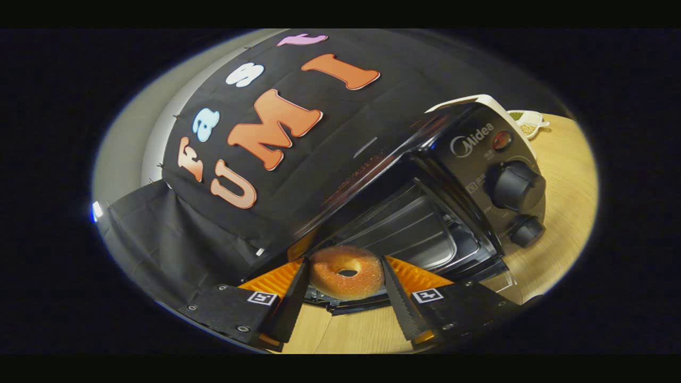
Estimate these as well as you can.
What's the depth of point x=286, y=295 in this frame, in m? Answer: 0.075m
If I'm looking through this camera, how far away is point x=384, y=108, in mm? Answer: 482mm
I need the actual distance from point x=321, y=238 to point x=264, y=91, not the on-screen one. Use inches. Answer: 24.6in
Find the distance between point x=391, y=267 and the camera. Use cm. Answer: 11.0cm
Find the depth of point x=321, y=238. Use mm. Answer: 118mm
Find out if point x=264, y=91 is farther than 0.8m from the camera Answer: no
